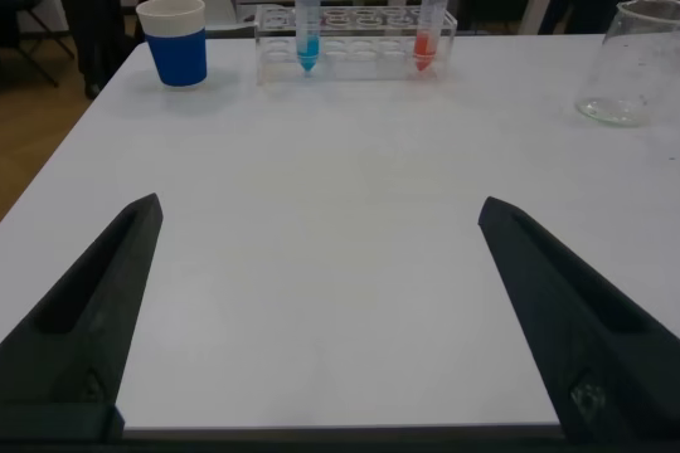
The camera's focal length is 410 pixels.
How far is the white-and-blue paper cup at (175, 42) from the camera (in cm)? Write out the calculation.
Actual size ≈ 6.3 cm
Edges: (148, 43), (204, 42)
Size in the image = √((204 - 148)² + (43 - 42)²) = 56 px
Distance = focal length × actual size / size in the image = 410 × 6.3 / 56 = 46.1 cm
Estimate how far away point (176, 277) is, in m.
0.29
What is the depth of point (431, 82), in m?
0.51
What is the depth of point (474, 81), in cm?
51.7
